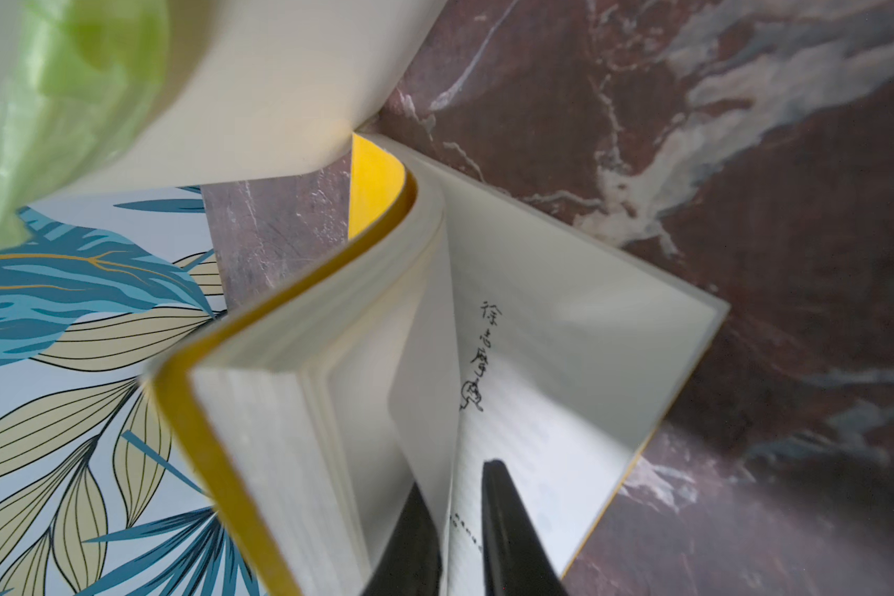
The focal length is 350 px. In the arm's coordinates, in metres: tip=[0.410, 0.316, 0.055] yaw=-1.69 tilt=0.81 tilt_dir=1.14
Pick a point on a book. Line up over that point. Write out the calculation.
Book: pixel (475, 337)
Where the gripper would land: (539, 416)
Offset right in the picture ≈ -0.029 m
Offset up in the picture ≈ 0.020 m
Picture right, in the arm's axes = (cos(yaw), sin(yaw)) = (cos(-1.69), sin(-1.69)) = (-0.119, -0.993)
Picture up, in the arm's axes = (-sin(yaw), cos(yaw)) = (0.993, -0.119)
Move = offset right · picture right + offset up · picture up = -0.029 · (-0.119, -0.993) + 0.020 · (0.993, -0.119) = (0.023, 0.026) m
New position = tip + move = (0.410, 0.316) + (0.023, 0.026) = (0.433, 0.342) m
Distance to move = √(0.023² + 0.026²) = 0.035 m
Lined up before moving (within 0.02 m)? 0.035 ≥ 0.02, so no
